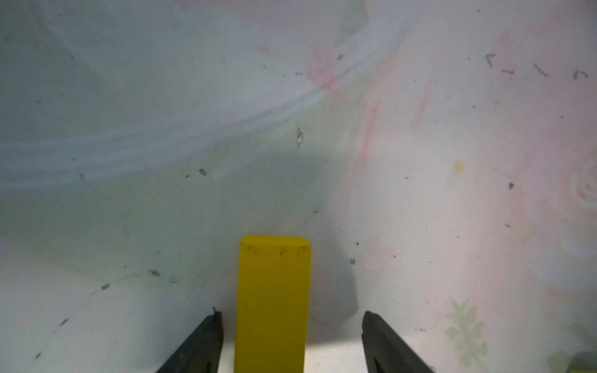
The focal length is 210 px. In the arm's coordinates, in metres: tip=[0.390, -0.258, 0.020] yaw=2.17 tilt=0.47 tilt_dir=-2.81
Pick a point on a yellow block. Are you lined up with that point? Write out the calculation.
Yellow block: pixel (272, 291)
Going straight down, the gripper lands at: (292, 316)
Offset right in the picture ~ -0.010 m
Offset up in the picture ~ 0.016 m
Picture right, in the arm's axes = (cos(yaw), sin(yaw)) = (cos(2.17), sin(2.17)) = (-0.564, 0.826)
Picture up, in the arm's axes = (-sin(yaw), cos(yaw)) = (-0.826, -0.564)
Move = offset right * picture right + offset up * picture up = -0.010 * (-0.564, 0.826) + 0.016 * (-0.826, -0.564) = (-0.008, -0.017) m
New position = tip + move = (0.390, -0.258) + (-0.008, -0.017) = (0.382, -0.275) m
Length of the move = sqrt((-0.008)**2 + (-0.017)**2) = 0.019 m
Lined up (within 0.02 m)? 0.019 < 0.02, so yes
